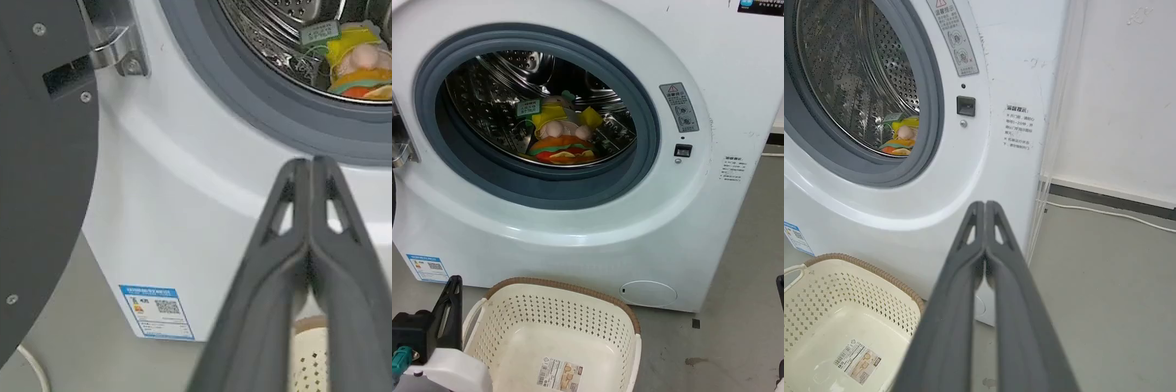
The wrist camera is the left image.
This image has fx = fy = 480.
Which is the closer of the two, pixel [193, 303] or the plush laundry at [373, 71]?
The plush laundry at [373, 71]

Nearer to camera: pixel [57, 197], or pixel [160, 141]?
Pixel [57, 197]

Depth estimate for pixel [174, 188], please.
About 46.0 cm

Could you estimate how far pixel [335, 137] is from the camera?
About 39.3 cm

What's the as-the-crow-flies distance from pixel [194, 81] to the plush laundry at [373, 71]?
About 22.0 cm

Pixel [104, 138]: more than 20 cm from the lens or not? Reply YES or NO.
YES

